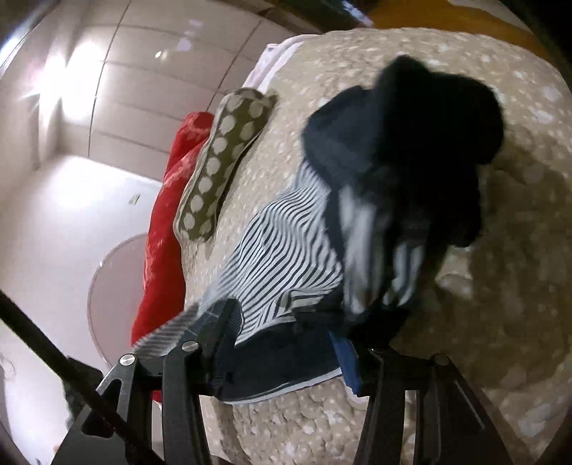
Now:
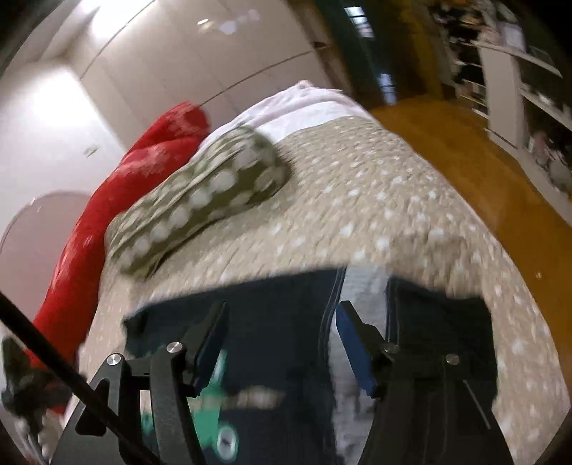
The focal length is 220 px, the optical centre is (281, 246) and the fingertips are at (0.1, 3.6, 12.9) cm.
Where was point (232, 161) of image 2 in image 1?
[227, 109]
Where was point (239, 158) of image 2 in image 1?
[229, 104]
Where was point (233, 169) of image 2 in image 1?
[229, 112]
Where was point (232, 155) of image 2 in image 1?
[225, 106]
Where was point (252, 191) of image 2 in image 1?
[251, 119]
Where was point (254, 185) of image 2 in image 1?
[250, 114]
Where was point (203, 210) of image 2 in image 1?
[226, 151]
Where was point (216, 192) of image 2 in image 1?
[227, 132]
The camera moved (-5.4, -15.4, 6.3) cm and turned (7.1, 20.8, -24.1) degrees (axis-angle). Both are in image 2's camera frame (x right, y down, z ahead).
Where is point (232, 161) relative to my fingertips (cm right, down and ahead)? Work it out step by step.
Match in image 1: (227, 109)
Lens distortion: too large to triangulate
Estimated depth ≈ 29.5 cm
Right of the camera ≈ -7.0 cm
Down from the camera ≈ -12.2 cm
Offset = (right, down, depth) - fingertips = (-7.0, -12.2, 29.5) - (0.1, 3.6, 12.9) = (-7.1, -15.8, 16.6) cm
Between the fingers? no
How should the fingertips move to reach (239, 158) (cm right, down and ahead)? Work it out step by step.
Match in image 1: (229, 104)
Lens distortion: too large to triangulate
Estimated depth ≈ 29.4 cm
Right of the camera ≈ -6.1 cm
Down from the camera ≈ -12.7 cm
Offset = (right, down, depth) - fingertips = (-6.1, -12.7, 29.4) - (0.1, 3.6, 12.9) = (-6.2, -16.3, 16.5) cm
Between the fingers? no
